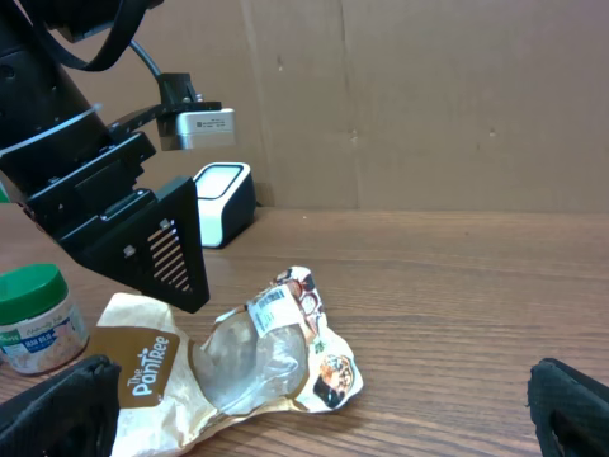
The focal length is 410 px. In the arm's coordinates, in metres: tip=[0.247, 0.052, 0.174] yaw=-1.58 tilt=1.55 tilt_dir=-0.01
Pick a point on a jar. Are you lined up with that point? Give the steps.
Jar: pixel (26, 304)
Where the gripper would land if it went straight down: below the picture
Gap right in the picture ≈ -0.281 m
Gap up in the picture ≈ 0.216 m
Picture right, in the arm's axes = (cos(yaw), sin(yaw)) = (cos(-1.58), sin(-1.58)) = (-0.009, -1.000)
Picture up, in the arm's axes = (-sin(yaw), cos(yaw)) = (1.000, -0.009)
Move = gap right × picture right + gap up × picture up = -0.281 × (-0.009, -1.000) + 0.216 × (1.000, -0.009) = (0.219, 0.279) m
New position = tip + move = (0.247, 0.052) + (0.219, 0.279) = (0.466, 0.331) m
Length of the move = √(0.219² + 0.279²) = 0.355 m
Lined up (within 0.02 m)? 0.355 ≥ 0.02, so no
